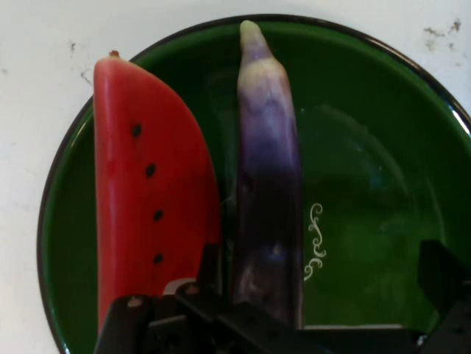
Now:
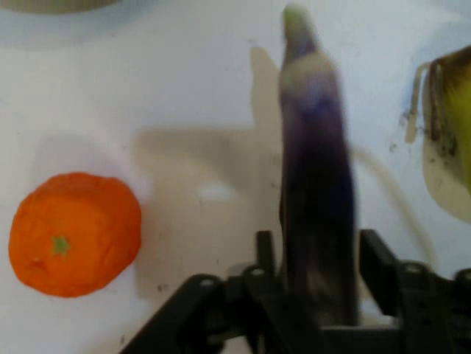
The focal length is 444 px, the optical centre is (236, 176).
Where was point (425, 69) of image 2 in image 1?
out of view
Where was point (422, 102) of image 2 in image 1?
out of view
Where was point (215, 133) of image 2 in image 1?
out of view
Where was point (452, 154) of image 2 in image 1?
out of view
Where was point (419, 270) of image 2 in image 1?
on the gripper
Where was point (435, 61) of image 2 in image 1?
out of view
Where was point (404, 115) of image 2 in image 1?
out of view
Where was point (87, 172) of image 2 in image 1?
out of view
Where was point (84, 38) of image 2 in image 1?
out of view
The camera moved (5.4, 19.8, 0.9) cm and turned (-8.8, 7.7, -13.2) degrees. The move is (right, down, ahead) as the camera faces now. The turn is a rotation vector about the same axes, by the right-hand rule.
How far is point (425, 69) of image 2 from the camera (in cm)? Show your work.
Match in image 1: out of view, so can't triangulate
Depth: about 23.4 cm
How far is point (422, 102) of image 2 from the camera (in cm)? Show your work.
Match in image 1: out of view, so can't triangulate
Depth: about 23.6 cm
